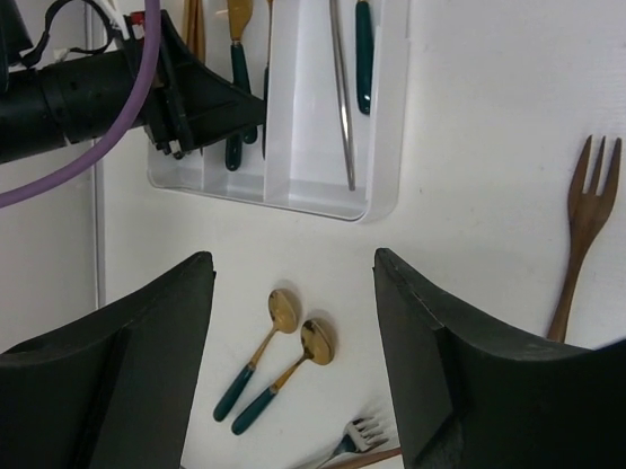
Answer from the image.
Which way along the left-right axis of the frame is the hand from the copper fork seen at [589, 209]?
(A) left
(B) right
A
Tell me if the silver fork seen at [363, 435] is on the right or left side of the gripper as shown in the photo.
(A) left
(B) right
B
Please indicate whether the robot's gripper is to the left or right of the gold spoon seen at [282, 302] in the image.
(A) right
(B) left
A
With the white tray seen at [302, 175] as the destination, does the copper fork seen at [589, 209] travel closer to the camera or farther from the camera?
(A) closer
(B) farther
B
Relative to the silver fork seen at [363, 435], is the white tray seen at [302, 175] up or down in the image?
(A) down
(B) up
B
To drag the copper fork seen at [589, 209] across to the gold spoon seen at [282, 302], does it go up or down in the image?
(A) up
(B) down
B
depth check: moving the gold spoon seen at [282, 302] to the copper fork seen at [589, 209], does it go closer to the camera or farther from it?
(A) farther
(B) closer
B
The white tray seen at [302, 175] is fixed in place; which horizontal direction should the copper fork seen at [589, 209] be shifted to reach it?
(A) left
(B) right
A
